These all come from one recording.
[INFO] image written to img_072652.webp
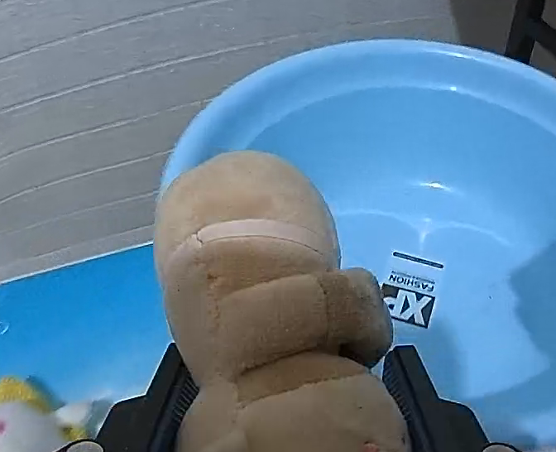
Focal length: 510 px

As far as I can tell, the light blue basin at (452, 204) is 31.8 cm from the camera.
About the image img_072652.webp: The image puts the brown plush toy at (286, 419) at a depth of 7.8 cm.
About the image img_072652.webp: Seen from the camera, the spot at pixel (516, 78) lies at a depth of 27.7 cm.
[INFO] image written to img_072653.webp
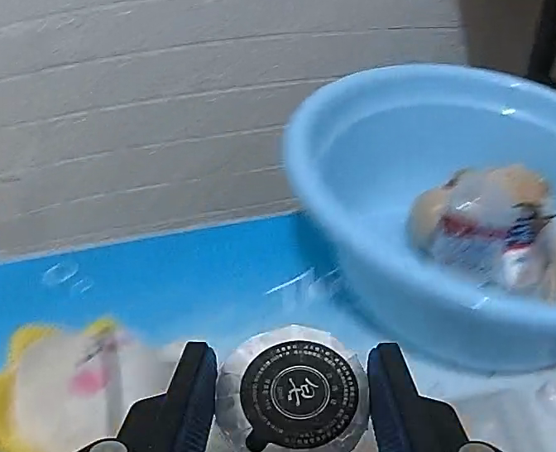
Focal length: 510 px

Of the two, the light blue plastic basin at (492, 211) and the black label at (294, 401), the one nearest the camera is the black label.
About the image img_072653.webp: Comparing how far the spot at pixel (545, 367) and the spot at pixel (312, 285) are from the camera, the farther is the spot at pixel (312, 285).
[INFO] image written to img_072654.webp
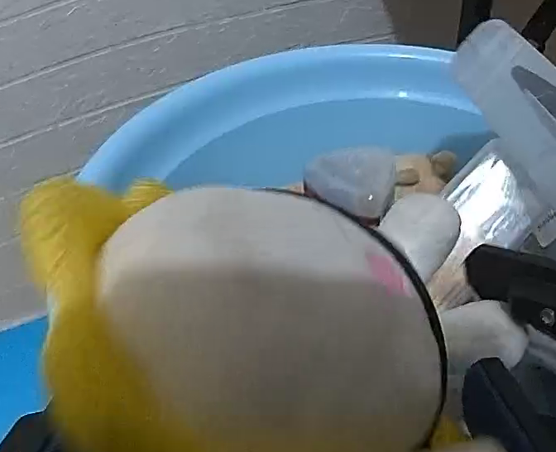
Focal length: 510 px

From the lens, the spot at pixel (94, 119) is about 60.9 cm away.
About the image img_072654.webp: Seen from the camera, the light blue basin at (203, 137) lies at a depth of 24.8 cm.
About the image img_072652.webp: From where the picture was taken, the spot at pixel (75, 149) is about 69.9 cm away.
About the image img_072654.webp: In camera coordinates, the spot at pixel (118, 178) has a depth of 20.5 cm.
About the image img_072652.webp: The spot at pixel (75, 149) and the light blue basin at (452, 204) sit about 56.8 cm from each other.
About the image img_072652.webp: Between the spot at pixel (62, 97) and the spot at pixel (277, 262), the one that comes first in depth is the spot at pixel (277, 262).
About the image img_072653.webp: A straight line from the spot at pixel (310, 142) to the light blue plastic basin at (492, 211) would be 10.8 cm long.
